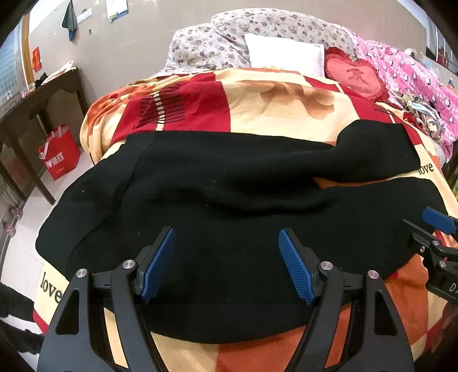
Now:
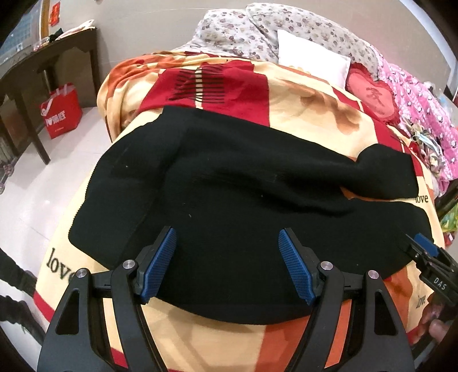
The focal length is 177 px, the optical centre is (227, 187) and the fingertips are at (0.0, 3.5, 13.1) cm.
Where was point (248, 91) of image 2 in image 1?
[207, 102]
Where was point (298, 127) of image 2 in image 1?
[262, 124]
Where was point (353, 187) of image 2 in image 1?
[331, 175]
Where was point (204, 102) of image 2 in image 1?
[166, 123]
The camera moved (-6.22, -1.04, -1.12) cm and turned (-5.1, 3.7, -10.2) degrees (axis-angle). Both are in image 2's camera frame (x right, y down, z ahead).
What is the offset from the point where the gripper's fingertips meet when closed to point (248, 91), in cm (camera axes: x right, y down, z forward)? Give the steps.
In image 1: (207, 102)
Lens distortion: too large to triangulate
Estimated depth ≈ 28.0 cm
Right of the camera ≈ 3.8 cm
Down from the camera ≈ -17.0 cm
Offset = (right, down, depth) - fingertips = (3.8, -17.0, 28.0) - (0.0, 3.5, 13.1) = (3.8, -20.5, 14.9) cm
Between the fingers? no
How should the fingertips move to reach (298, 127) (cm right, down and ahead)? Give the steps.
In image 1: (262, 124)
Lens distortion: too large to triangulate
Estimated depth ≈ 27.6 cm
Right of the camera ≈ 12.3 cm
Down from the camera ≈ -10.4 cm
Offset = (right, down, depth) - fingertips = (12.3, -10.4, 27.6) - (0.0, 3.5, 13.1) = (12.3, -13.9, 14.5) cm
Between the fingers? no
